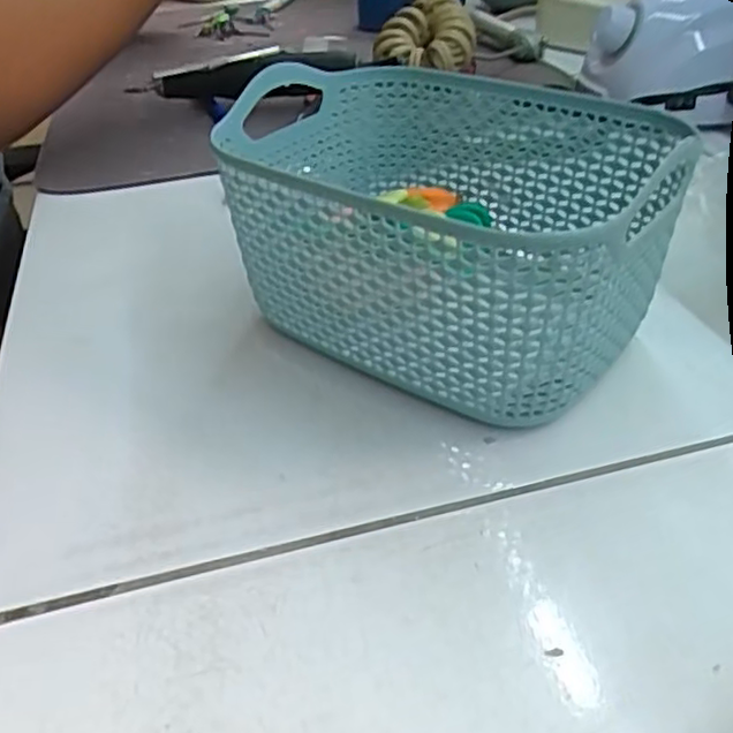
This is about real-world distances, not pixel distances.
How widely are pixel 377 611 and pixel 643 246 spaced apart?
0.139 meters

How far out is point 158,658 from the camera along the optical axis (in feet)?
0.675

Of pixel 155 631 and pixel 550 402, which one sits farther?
pixel 550 402

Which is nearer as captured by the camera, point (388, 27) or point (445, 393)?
point (445, 393)

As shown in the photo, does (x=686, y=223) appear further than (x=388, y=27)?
No

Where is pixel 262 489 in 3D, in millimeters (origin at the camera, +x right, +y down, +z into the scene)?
(-35, 41, 253)

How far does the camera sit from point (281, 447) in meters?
0.269

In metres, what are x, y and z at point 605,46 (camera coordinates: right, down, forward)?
(0.151, -0.202, 0.476)

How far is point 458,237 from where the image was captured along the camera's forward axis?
219 mm

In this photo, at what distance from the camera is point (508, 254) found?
0.213m

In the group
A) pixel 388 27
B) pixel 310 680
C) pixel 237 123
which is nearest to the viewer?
pixel 310 680

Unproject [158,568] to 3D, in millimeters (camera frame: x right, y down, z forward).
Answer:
(-64, 62, 231)

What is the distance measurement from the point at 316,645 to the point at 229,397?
0.383 ft

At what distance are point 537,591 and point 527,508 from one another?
1.27 inches

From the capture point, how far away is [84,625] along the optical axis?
0.218 m

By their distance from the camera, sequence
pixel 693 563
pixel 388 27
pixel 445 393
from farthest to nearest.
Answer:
pixel 388 27
pixel 445 393
pixel 693 563

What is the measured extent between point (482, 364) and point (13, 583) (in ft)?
0.524

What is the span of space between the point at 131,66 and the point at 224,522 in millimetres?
516

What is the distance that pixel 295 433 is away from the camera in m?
0.275

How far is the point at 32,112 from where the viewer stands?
0.423m

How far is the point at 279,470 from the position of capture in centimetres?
26.0

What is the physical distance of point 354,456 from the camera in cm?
26.2
